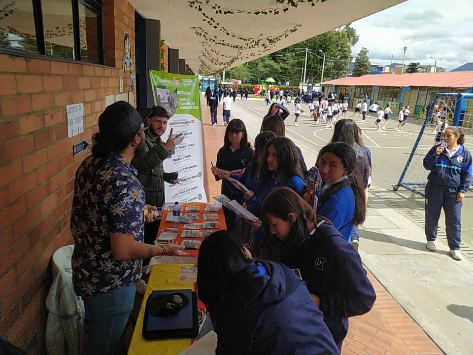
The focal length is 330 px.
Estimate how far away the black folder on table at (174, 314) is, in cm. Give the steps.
Edge pixels: (144, 314), (198, 314)
Real span ≈ 28.5 cm
Span in pixels = 198 − 144 = 54 px
Depth = focal length × real span ÷ span in pixels = 330 × 28.5 ÷ 54 = 174.2 cm
